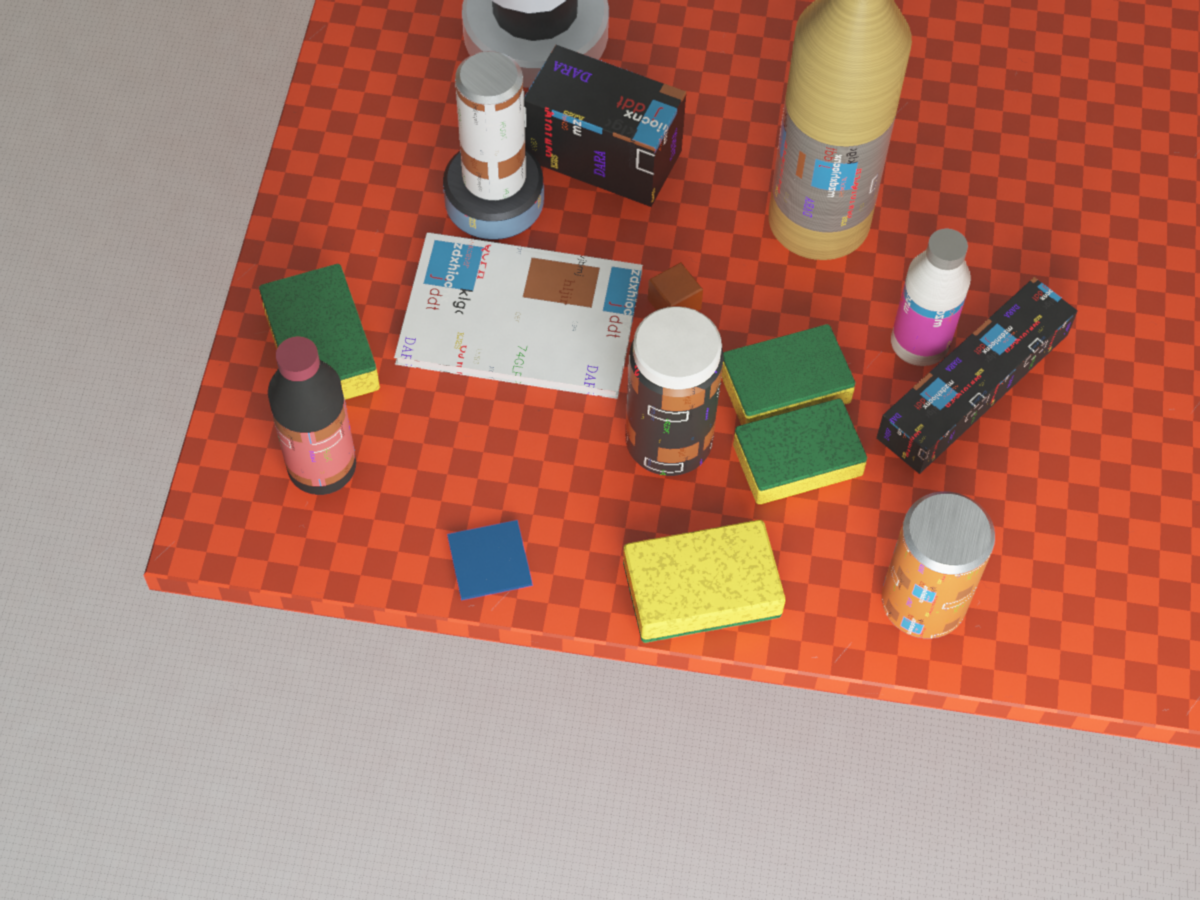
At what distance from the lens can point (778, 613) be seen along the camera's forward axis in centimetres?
151.2

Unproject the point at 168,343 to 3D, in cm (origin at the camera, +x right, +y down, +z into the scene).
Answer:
(-55.8, -13.8, 257.4)

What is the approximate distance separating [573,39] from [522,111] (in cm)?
18.9

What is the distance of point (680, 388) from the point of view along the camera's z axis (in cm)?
146.1

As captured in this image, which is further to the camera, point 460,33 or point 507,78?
point 460,33

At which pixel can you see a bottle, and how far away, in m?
(932,300), 1.551 m

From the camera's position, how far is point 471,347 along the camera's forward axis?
162.3 cm

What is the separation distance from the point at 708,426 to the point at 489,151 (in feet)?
0.953

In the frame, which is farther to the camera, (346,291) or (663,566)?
(346,291)

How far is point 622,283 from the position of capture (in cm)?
165.6

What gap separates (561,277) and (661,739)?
82.4cm

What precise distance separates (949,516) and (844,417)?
174 millimetres

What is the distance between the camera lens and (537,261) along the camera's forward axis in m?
1.665

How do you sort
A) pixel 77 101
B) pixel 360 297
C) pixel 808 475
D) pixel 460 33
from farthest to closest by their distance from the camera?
pixel 77 101
pixel 460 33
pixel 360 297
pixel 808 475

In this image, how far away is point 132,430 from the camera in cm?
251.0

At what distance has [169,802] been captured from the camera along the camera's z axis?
2.274 m

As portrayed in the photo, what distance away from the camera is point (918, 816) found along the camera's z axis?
2.278 meters

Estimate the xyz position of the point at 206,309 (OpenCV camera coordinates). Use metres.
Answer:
(-0.514, -0.184, 2.600)
